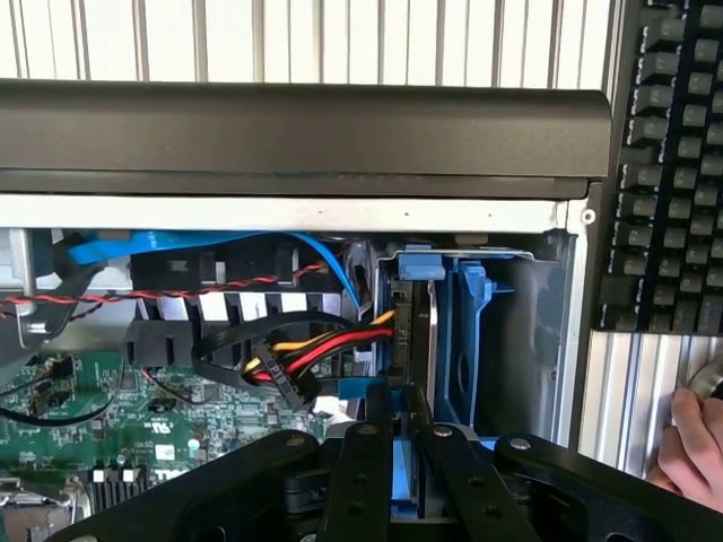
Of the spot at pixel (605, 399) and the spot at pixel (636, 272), the spot at pixel (605, 399) is lower.
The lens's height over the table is 32.5 cm.
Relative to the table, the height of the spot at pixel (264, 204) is 17.6 cm.
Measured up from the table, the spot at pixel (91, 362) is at 2.0 cm.
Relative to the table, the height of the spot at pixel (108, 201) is 17.5 cm.
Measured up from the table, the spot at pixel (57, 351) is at 1.5 cm.
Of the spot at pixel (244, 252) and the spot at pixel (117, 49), the spot at pixel (117, 49) is lower.
